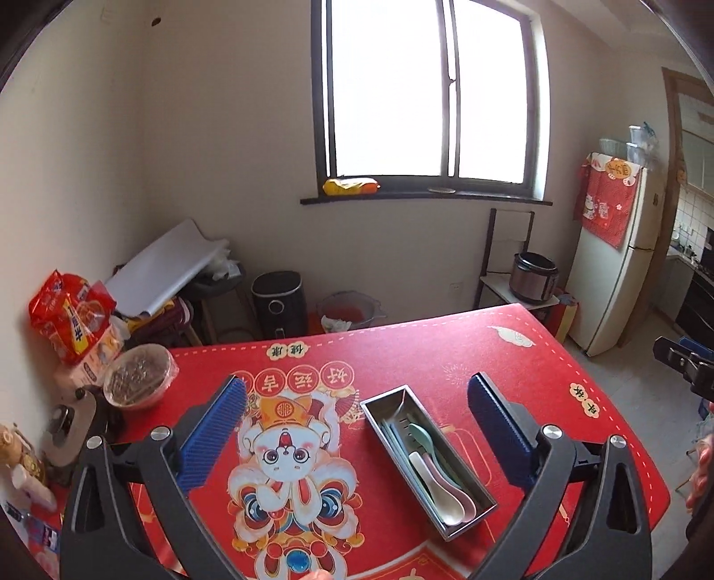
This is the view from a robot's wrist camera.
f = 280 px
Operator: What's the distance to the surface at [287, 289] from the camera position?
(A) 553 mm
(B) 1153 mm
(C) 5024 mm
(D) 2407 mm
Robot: B
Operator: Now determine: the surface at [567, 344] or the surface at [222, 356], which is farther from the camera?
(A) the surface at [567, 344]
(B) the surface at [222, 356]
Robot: A
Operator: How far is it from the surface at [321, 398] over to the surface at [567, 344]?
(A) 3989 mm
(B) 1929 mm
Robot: B
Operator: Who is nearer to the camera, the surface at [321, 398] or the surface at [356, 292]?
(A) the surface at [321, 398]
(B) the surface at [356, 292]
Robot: A
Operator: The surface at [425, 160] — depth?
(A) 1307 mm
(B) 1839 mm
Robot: A
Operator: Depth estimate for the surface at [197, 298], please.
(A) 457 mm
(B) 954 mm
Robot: B
